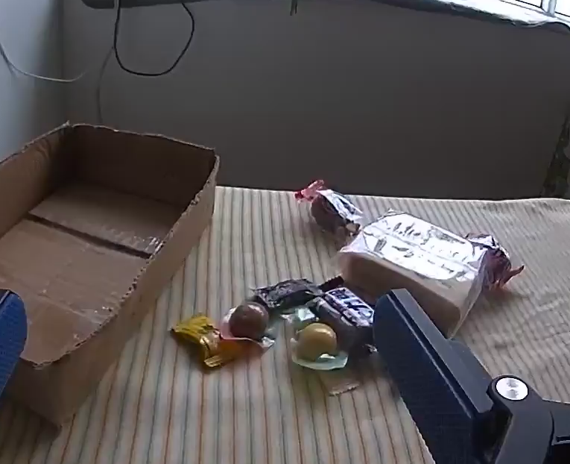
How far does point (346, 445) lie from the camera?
0.26 metres

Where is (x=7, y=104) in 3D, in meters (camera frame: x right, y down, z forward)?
(-0.387, -0.172, 0.539)

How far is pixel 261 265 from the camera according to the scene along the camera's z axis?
1.259ft

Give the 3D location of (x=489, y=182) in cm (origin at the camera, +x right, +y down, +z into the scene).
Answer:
(48.0, -9.8, 99.2)

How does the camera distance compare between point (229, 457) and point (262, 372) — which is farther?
point (262, 372)

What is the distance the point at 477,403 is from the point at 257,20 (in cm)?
77.3

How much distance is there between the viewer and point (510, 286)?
0.40 metres

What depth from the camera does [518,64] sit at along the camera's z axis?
0.84m

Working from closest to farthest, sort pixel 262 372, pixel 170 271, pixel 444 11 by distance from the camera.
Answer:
pixel 262 372 → pixel 170 271 → pixel 444 11

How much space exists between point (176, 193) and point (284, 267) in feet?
0.41

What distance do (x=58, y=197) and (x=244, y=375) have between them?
25.4 centimetres

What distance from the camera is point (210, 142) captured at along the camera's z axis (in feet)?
2.78

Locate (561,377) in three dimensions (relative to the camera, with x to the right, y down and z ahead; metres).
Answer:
(0.227, 0.123, 0.310)

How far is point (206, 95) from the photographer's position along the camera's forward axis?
0.80m

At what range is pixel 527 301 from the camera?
0.39 m

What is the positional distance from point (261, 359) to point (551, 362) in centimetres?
23.9

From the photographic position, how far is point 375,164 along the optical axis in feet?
3.02

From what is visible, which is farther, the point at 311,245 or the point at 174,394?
the point at 311,245

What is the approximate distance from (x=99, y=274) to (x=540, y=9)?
76.17 inches

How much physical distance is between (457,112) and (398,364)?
35.01 inches

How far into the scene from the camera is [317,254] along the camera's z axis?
407 mm

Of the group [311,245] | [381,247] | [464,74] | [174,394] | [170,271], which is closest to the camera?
[174,394]

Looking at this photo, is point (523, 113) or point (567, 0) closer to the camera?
point (523, 113)
